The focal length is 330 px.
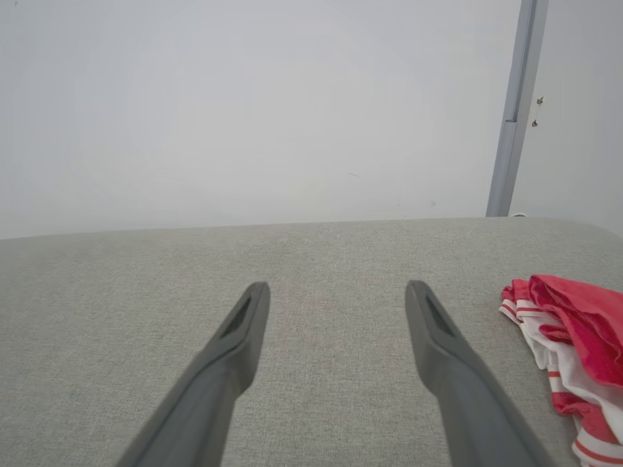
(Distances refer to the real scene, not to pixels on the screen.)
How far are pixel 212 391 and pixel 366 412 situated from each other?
7.11 inches

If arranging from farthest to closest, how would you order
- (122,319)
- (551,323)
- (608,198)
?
(608,198)
(122,319)
(551,323)

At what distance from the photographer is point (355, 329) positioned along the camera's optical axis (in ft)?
0.92

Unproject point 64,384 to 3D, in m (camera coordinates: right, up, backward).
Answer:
(-0.196, -0.120, -0.269)

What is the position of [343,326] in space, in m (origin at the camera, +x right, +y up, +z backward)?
(0.028, -0.080, -0.284)

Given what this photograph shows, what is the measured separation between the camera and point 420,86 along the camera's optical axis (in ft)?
1.81

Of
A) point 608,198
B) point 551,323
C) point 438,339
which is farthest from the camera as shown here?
point 608,198

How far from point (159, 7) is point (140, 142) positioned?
9.21 inches

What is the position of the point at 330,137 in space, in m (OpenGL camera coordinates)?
(0.034, 0.175, -0.608)

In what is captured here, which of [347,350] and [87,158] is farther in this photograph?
[87,158]

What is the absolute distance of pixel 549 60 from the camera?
21.18 inches

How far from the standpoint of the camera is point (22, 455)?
226 mm

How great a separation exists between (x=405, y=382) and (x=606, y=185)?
69.3 centimetres

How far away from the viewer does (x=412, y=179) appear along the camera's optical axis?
626mm

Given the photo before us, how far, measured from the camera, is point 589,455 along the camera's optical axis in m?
0.17

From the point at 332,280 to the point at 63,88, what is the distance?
621 mm

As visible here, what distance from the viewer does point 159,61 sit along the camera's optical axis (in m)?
0.57

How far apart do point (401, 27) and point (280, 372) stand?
0.53 m

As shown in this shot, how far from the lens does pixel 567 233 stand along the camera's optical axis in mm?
408

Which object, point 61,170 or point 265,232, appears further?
point 61,170

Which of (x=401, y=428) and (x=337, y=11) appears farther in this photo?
(x=337, y=11)

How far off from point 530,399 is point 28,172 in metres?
0.91

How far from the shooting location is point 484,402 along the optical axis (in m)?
0.06
